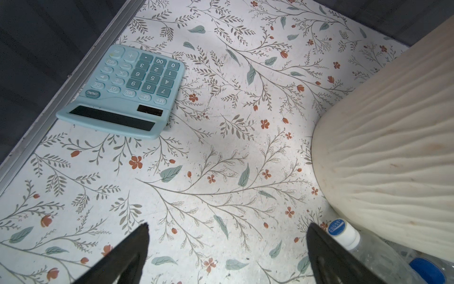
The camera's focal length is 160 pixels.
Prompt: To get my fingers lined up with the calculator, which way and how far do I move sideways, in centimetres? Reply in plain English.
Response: The left/right displacement of the calculator relative to the tool tip is 14.0 cm left.

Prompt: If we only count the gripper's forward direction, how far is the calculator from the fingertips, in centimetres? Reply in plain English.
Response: The calculator lies ahead of the gripper tips, along the gripper axis, by 16.0 cm.

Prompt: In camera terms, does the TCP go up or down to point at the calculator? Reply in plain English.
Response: For pointing at the calculator, the required shift in the wrist image is up.

